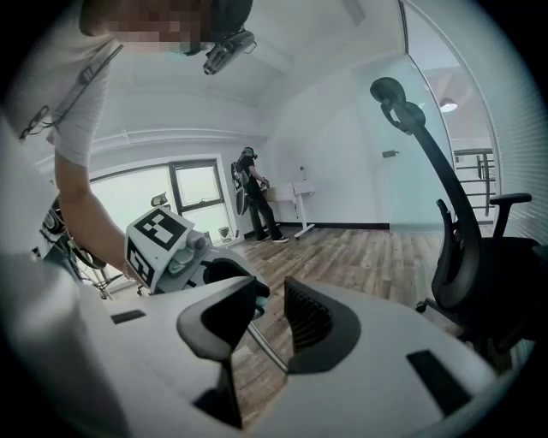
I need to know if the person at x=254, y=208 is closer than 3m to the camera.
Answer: Yes.
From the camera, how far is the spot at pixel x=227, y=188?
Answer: About 2.41m.
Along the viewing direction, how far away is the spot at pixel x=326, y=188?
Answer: About 2.04m.
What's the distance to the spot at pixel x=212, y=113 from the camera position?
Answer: About 2.03m.
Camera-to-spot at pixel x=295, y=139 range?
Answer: About 2.16m.
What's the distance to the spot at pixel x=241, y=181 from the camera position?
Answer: About 2.01m.
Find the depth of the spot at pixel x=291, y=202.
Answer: About 2.68m.
